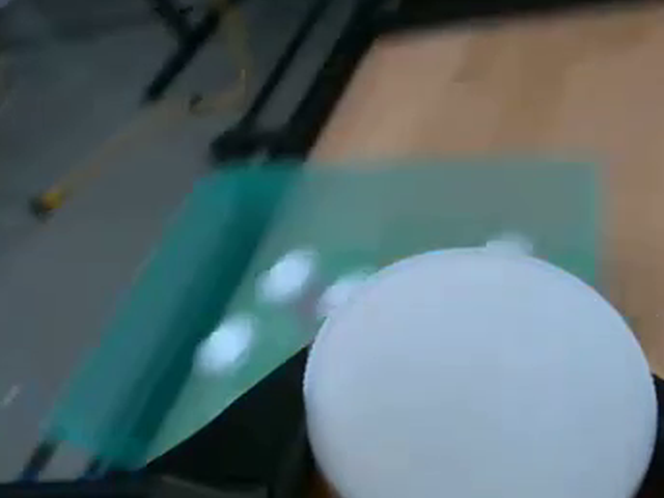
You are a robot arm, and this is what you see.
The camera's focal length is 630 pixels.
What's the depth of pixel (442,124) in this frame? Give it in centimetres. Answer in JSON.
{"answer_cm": 45.3}
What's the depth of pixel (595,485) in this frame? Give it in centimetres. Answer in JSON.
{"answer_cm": 6.6}
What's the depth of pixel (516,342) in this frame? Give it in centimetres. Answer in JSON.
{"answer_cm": 7.6}
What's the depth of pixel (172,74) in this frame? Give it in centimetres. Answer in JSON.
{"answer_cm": 290.0}
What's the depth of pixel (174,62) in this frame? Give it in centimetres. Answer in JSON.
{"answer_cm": 294.7}
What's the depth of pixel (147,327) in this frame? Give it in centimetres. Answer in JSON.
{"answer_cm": 38.3}
